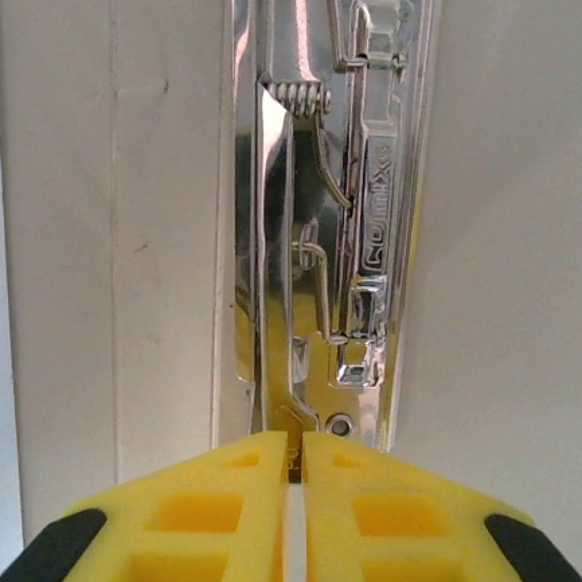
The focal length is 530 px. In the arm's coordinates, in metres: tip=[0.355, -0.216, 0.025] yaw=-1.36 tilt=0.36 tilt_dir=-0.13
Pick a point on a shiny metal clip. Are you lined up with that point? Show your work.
Shiny metal clip: at (320, 243)
Where the gripper would land: (291, 432)
Offset right in the picture ≈ 0.003 m
Offset up in the picture ≈ 0.038 m
Picture right, in the arm's axes = (cos(yaw), sin(yaw)) = (cos(-1.36), sin(-1.36)) = (0.209, -0.978)
Picture up, in the arm's axes = (-sin(yaw), cos(yaw)) = (0.978, 0.209)
Move = offset right × picture right + offset up × picture up = 0.003 × (0.209, -0.978) + 0.038 × (0.978, 0.209) = (0.038, 0.005) m
New position = tip + move = (0.355, -0.216) + (0.038, 0.005) = (0.393, -0.211) m
Length of the move = √(0.038² + 0.005²) = 0.038 m
Lined up (within 0.02 m)? 0.038 ≥ 0.02, so no
